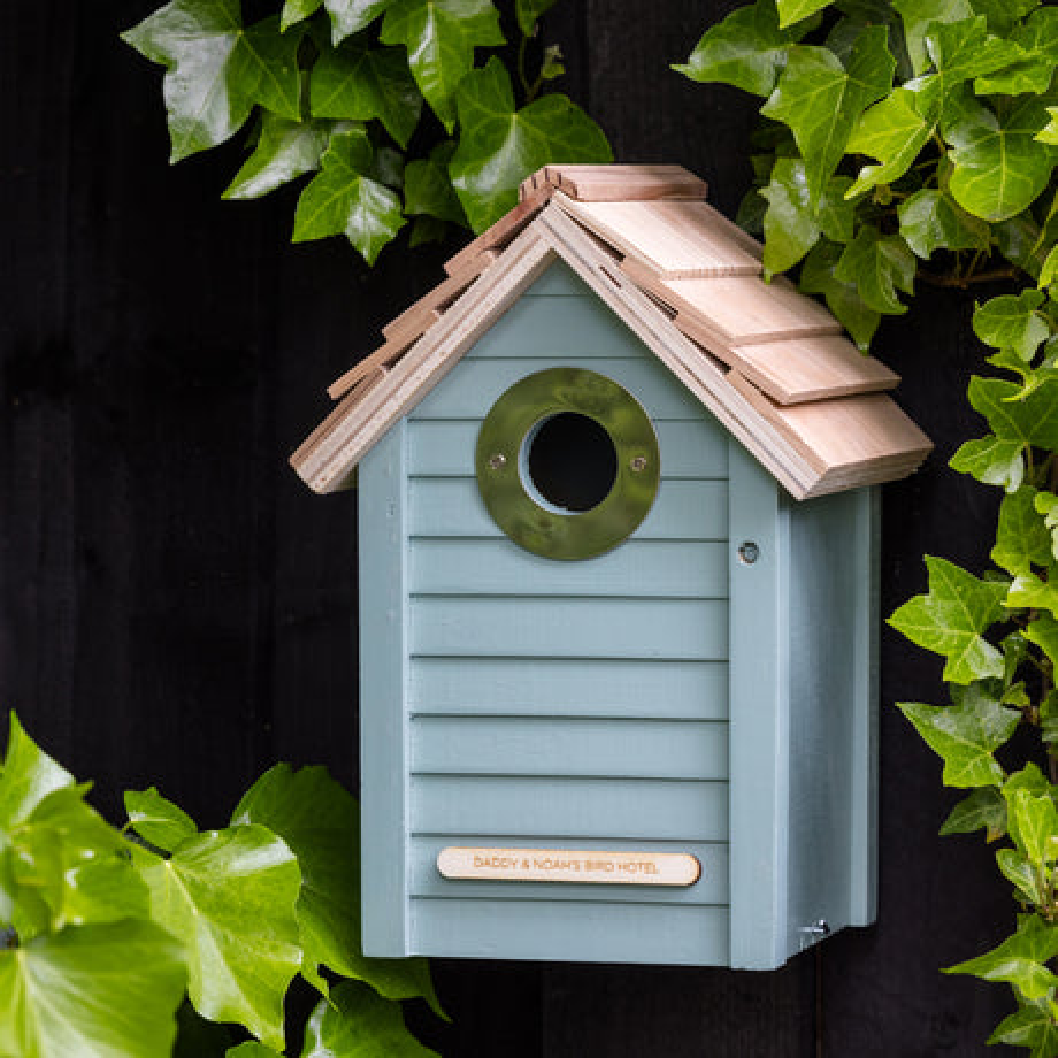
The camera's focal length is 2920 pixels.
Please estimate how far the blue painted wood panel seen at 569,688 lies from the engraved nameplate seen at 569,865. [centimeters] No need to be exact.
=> 6cm
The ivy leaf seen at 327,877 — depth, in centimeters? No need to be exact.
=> 102cm
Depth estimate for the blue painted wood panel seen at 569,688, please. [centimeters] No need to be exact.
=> 95cm
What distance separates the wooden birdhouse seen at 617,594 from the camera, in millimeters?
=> 945mm
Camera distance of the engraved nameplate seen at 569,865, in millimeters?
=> 951mm
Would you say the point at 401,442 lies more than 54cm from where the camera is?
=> yes
